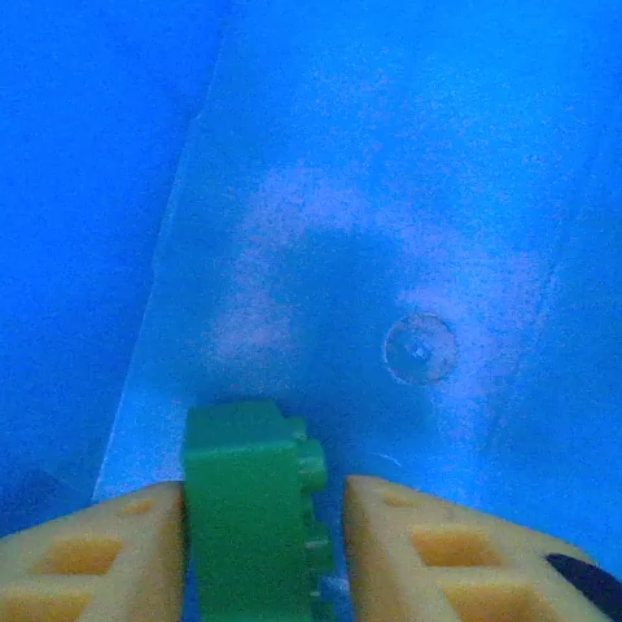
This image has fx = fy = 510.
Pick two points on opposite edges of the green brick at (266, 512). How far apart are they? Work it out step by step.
Real span ≈ 2.2 cm
Opposite edges: (189, 518), (312, 509)
Span in pixels = √((312 − 189)² + (518 − 509)²) = 123 px
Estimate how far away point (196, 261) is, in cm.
11.6
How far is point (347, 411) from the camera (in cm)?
11.3
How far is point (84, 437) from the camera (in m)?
0.11
